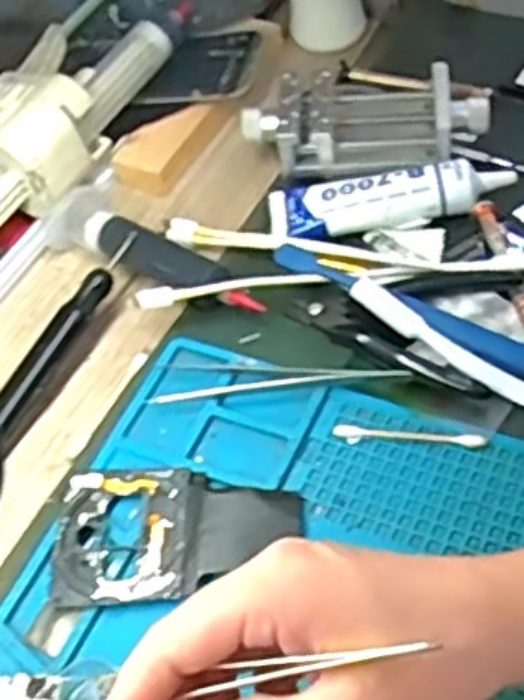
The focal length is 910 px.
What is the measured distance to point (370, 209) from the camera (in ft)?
1.67

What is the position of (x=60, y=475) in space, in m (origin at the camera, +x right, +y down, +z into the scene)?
(-0.096, 0.061, 0.451)

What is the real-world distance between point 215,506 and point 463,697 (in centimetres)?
17.7

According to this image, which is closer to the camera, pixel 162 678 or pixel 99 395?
pixel 162 678

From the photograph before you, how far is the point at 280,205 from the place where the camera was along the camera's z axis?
0.54 metres

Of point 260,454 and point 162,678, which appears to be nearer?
point 162,678

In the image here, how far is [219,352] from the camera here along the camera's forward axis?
47.4 cm

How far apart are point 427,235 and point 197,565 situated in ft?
0.74

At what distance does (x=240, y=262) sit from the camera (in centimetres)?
51.3

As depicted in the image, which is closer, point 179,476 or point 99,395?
point 179,476

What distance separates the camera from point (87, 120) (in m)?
0.54

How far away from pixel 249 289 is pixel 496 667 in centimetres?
26.7

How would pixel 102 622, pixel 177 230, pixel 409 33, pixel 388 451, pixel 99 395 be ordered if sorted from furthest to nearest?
1. pixel 409 33
2. pixel 177 230
3. pixel 99 395
4. pixel 388 451
5. pixel 102 622

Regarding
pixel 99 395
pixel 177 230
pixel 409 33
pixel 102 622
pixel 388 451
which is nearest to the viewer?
pixel 102 622

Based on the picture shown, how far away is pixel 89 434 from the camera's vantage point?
18.25 inches

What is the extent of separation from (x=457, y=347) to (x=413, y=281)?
4.9 centimetres

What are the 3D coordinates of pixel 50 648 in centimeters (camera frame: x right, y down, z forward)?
(-9.0, 12.7, 39.1)

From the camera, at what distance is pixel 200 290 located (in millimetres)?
486

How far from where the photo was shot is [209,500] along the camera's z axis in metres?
0.42

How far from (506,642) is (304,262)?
0.880 feet

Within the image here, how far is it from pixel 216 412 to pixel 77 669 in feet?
0.46

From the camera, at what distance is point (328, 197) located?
521mm

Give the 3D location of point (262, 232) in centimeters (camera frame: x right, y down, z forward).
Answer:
(0.1, -6.6, 52.8)
